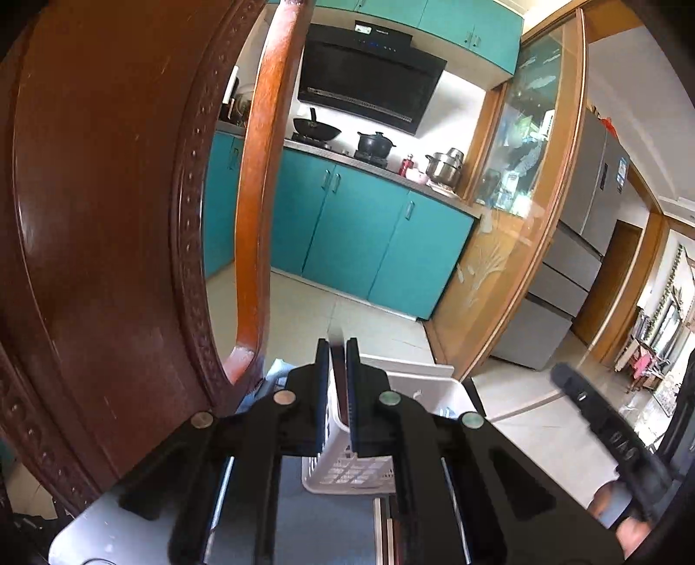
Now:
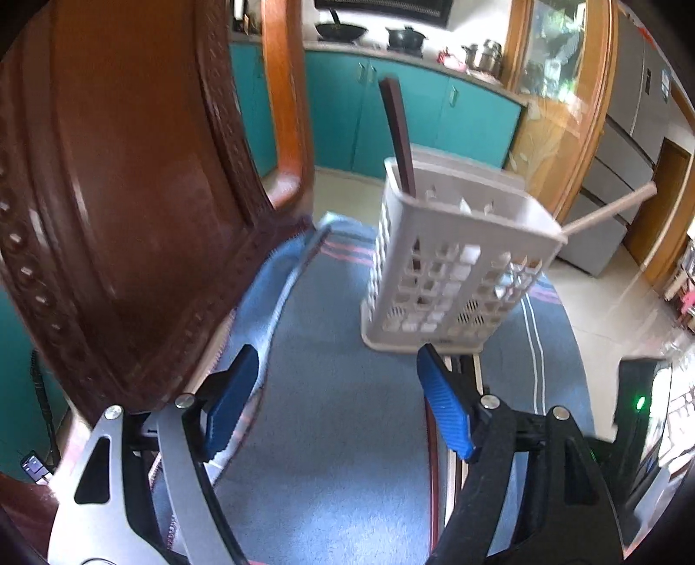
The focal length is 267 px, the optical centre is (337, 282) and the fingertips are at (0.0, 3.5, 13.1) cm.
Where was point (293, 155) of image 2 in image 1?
[251, 330]
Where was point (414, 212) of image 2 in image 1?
[349, 432]
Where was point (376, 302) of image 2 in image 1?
[315, 467]
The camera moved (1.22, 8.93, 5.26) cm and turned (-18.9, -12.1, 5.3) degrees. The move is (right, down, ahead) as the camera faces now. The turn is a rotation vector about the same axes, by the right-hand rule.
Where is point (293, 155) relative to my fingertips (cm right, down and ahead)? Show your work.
Match in image 1: (251, 330)
Lens distortion: too large to triangulate
Depth ≈ 25.3 cm
Right of the camera ≈ -4.5 cm
Down from the camera ≈ -13.2 cm
From the fingertips = (right, down, depth) - fingertips = (-4.5, -13.2, 25.3) - (0.0, 3.5, 13.1) = (-4.5, -16.7, 12.2) cm
Between the fingers? no
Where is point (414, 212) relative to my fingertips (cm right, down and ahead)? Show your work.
Match in image 1: (349, 432)
Lens distortion: too large to triangulate
Depth ≈ 14.7 cm
Right of the camera ≈ 4.5 cm
Down from the camera ≈ -4.1 cm
From the fingertips = (right, down, depth) - fingertips = (4.5, -4.1, 14.7) - (0.0, 3.5, 13.1) = (4.5, -7.6, 1.6) cm
Between the fingers? no
